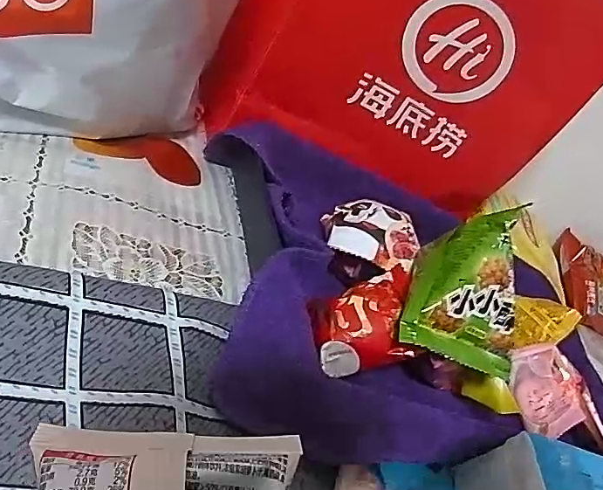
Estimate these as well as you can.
which one closer to camera, the red paper bag at (420, 17) or the surface at (478, 112)?
The red paper bag at (420, 17)

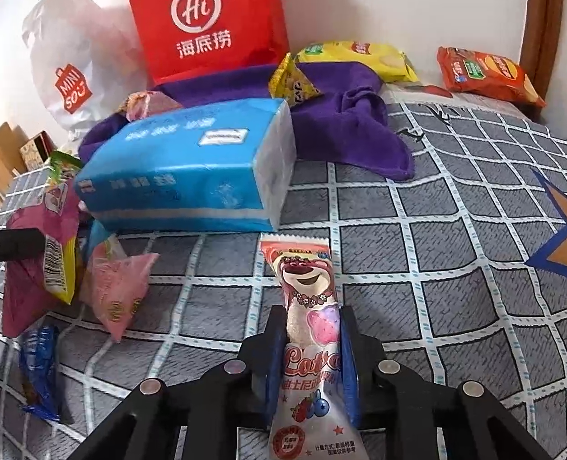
which one closer to camera, the long Lotso bear candy packet at (308, 342) or the grey checked bedspread at (442, 252)?
The long Lotso bear candy packet

